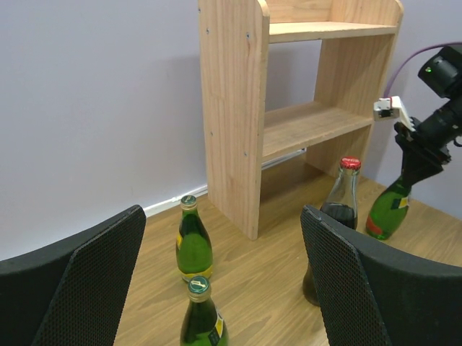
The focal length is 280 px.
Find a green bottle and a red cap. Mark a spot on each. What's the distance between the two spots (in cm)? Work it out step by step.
Green bottle: at (388, 210), depth ≈ 60.4 cm
Red cap: at (349, 162), depth ≈ 38.1 cm
Difference in the image plane ≈ 20.2 cm
Depth difference = 60.4 - 38.1 = 22.3 cm
Total distance = √(difference in the image plane² + depth difference²) = √(20.2² + 22.3²) = 30.1 cm
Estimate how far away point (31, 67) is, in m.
0.489
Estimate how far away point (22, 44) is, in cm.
47.0
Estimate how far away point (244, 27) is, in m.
0.457
